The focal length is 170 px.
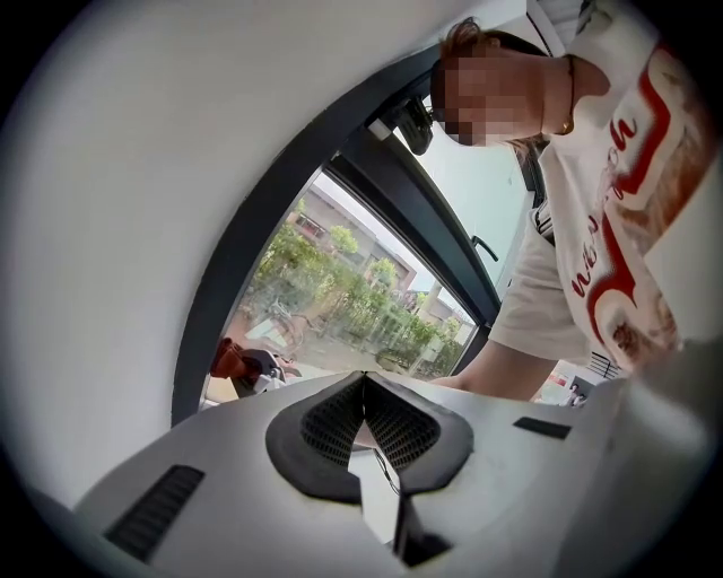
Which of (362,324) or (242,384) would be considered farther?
(362,324)

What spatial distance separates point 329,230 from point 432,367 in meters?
0.708

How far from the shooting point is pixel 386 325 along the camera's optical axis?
497 millimetres

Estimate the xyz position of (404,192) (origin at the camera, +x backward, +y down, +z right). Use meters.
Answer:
(-0.272, -0.163, 0.073)

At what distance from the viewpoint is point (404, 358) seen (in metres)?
0.586

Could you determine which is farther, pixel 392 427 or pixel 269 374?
pixel 269 374

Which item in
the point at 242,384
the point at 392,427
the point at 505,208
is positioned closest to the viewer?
the point at 392,427

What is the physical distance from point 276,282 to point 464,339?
0.825 meters

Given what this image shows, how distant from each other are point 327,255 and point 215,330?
251 mm

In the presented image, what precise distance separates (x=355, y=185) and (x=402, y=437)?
344 millimetres

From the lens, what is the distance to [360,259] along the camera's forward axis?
1.305 ft

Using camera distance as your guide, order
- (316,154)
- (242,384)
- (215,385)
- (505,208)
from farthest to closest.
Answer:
1. (505,208)
2. (215,385)
3. (242,384)
4. (316,154)

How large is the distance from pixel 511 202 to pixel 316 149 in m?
0.876

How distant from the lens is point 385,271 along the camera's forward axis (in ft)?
1.427

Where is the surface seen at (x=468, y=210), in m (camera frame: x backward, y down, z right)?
(-0.446, -0.228, 0.318)

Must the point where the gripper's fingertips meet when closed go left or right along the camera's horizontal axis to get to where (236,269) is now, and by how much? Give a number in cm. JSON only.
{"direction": "left", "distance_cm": 14.0}

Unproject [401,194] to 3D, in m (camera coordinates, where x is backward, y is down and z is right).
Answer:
(-0.271, -0.157, 0.066)

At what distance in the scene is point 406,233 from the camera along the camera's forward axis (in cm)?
36.0

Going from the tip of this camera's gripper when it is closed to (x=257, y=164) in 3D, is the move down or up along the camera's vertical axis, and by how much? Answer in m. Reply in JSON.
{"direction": "up", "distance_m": 0.176}

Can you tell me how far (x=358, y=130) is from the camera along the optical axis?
0.681 ft

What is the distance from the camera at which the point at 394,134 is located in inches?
8.56

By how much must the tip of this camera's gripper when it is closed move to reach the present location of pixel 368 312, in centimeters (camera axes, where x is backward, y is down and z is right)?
(-34.5, 1.8, 0.7)

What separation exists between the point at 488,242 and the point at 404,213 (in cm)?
47.0

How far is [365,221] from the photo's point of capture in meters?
0.363

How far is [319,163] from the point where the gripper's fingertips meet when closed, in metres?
0.204

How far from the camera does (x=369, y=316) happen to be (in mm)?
462

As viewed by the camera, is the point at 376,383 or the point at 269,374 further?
the point at 269,374
